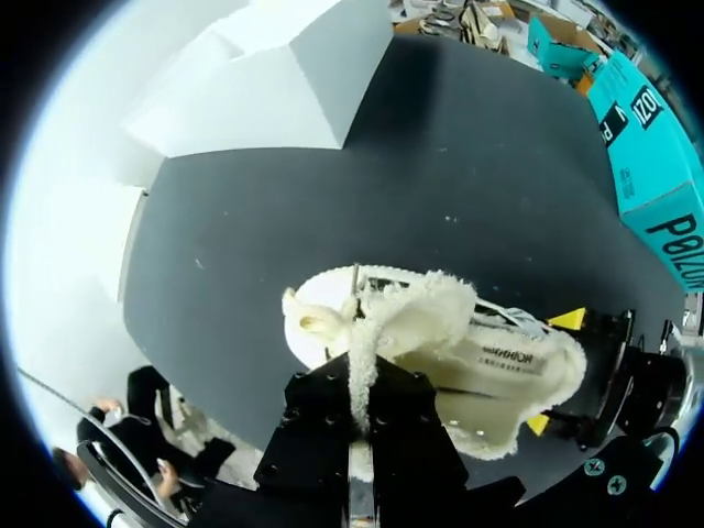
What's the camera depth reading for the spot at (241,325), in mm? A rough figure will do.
about 228 mm
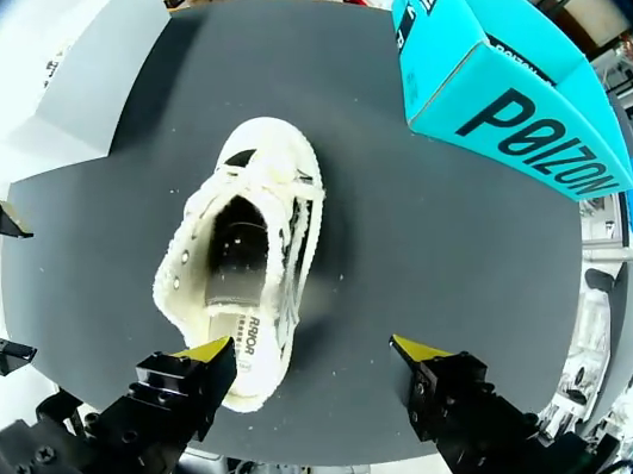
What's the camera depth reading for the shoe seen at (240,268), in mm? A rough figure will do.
about 171 mm
